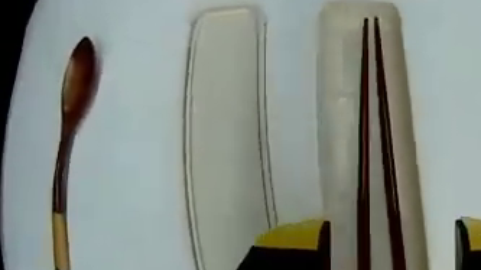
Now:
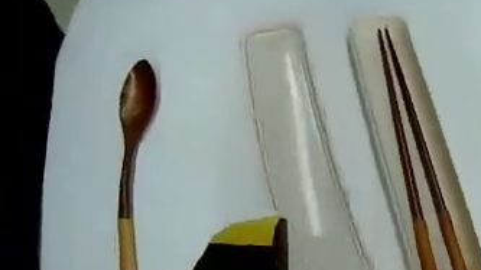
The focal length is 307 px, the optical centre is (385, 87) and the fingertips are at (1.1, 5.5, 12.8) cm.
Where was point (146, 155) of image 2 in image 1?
[81, 146]
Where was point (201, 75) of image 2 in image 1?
[147, 57]
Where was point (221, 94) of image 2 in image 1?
[159, 84]
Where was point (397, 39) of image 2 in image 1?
[387, 33]
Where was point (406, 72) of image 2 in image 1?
[389, 77]
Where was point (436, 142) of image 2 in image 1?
[408, 171]
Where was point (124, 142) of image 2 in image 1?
[62, 129]
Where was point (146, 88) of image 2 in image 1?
[84, 71]
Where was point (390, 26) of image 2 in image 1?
[382, 16]
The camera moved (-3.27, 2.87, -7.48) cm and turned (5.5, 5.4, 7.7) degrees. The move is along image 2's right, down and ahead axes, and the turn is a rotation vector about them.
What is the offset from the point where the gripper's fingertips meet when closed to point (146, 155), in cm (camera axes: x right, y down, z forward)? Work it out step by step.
Same point in image 1: (81, 146)
Lens distortion: too large to triangulate
Depth by eye: about 18.4 cm
Right of the camera: about -19.0 cm
Down from the camera: about 5.4 cm
From the fingertips = (right, down, depth) - fingertips = (-19.0, 5.4, 18.4) - (1.1, 5.5, 12.8) = (-20.1, -0.1, 5.6) cm
Between the fingers? no
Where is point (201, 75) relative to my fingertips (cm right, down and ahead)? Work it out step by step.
Same point in image 1: (147, 57)
Lens distortion: too large to triangulate
Depth by eye: about 22.9 cm
Right of the camera: about -15.8 cm
Down from the camera: about -1.0 cm
From the fingertips = (right, down, depth) - fingertips = (-15.8, -1.0, 22.9) - (1.1, 5.5, 12.8) = (-16.9, -6.5, 10.1) cm
Between the fingers? no
